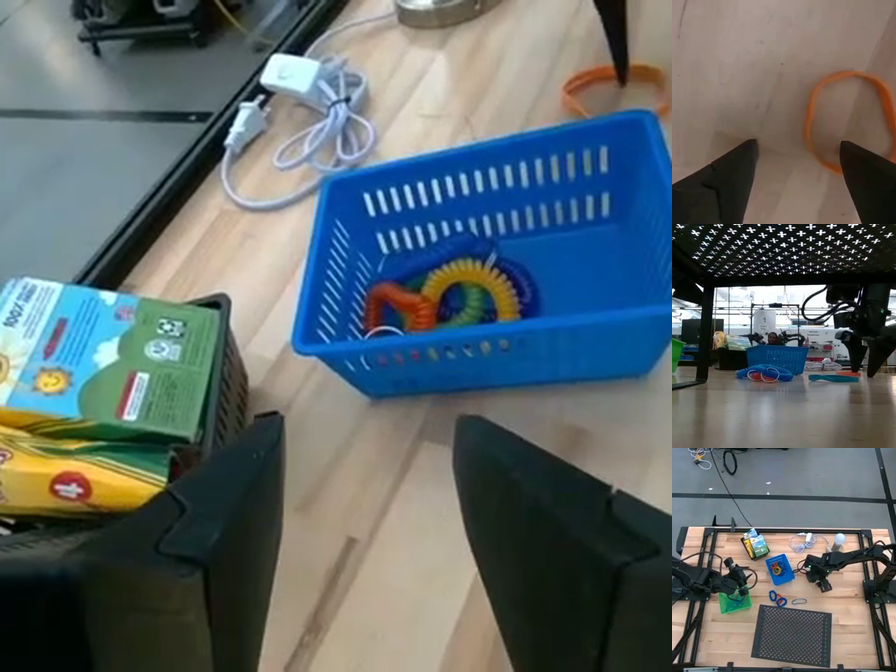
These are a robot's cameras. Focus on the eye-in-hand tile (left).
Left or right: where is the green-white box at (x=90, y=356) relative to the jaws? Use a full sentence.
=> In the photo, the green-white box at (x=90, y=356) is found to the left of the gripper.
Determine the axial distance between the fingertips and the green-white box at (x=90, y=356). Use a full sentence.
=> Ignoring sideways offset, the green-white box at (x=90, y=356) is ahead of the fingertips along the tool axis by 14.5 cm.
